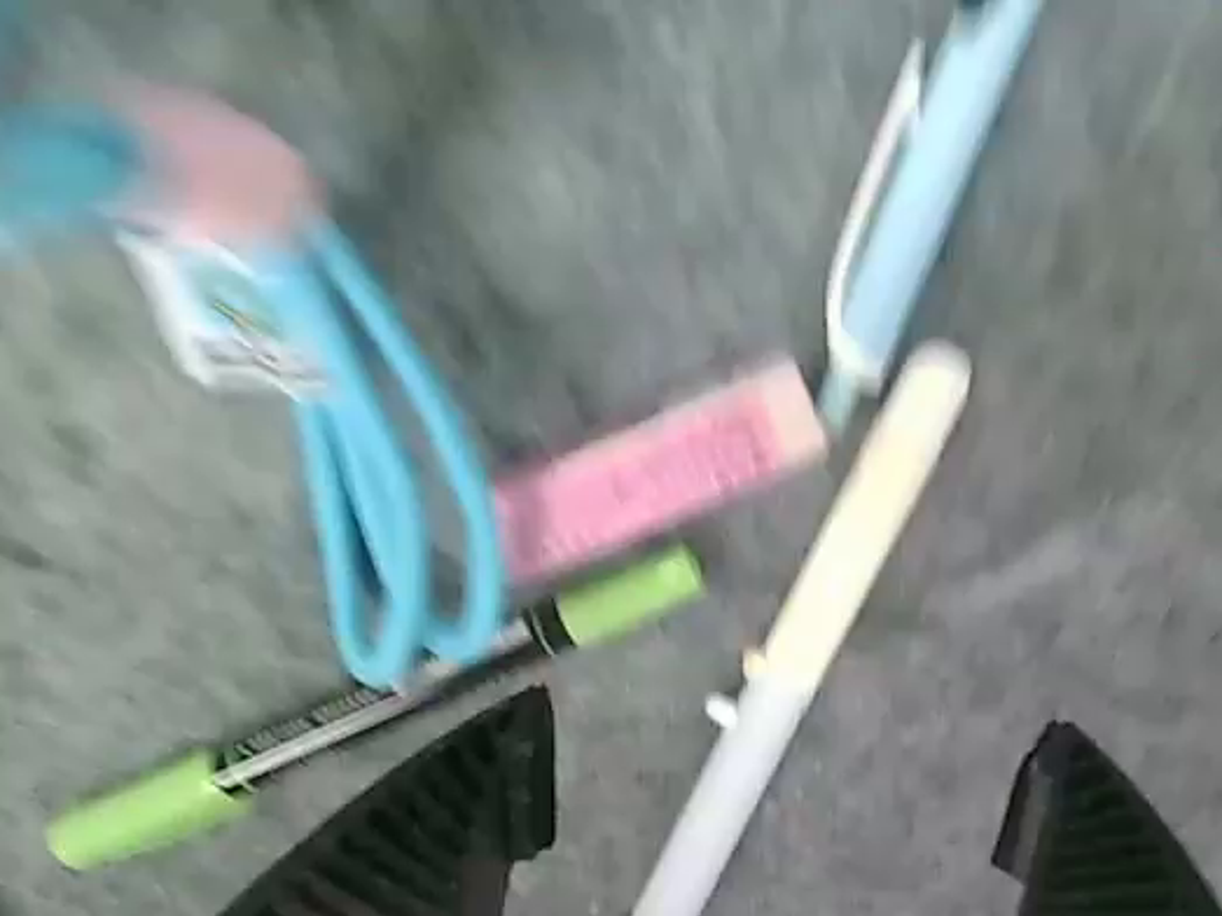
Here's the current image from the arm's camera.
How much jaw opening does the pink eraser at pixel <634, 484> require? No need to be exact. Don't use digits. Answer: eighteen millimetres
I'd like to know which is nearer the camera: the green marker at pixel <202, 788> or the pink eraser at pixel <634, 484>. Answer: the pink eraser
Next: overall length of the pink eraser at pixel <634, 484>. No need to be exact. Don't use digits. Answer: fifty-six millimetres
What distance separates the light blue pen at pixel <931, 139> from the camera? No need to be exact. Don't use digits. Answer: one hundred sixty-five millimetres
